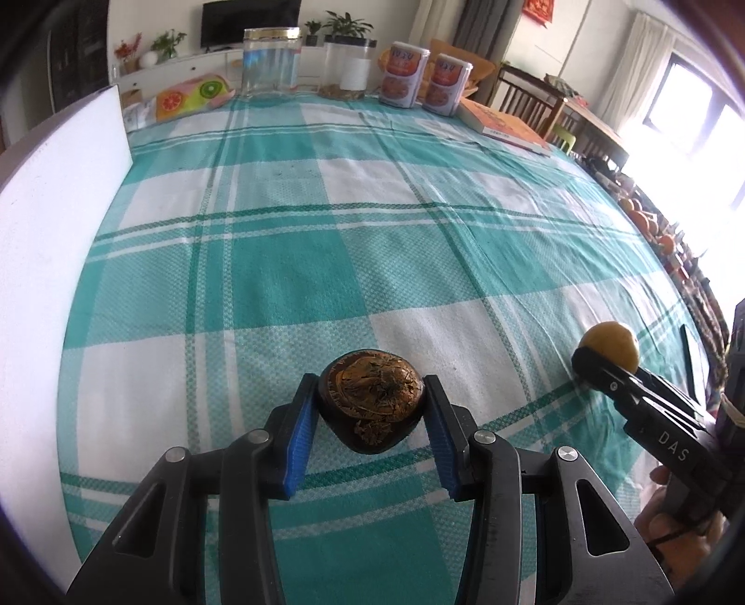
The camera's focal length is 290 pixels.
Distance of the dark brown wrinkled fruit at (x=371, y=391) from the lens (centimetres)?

The dark brown wrinkled fruit at (x=371, y=391) is at a depth of 9.9 cm.

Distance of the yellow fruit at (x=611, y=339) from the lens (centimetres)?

The yellow fruit at (x=611, y=339) is at a depth of 13.3 cm.

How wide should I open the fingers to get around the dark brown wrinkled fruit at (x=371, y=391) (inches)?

In reality, the dark brown wrinkled fruit at (x=371, y=391) is 1.5 in wide.

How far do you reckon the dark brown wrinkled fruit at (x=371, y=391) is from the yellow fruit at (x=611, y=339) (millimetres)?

The dark brown wrinkled fruit at (x=371, y=391) and the yellow fruit at (x=611, y=339) sit about 157 mm from each other.

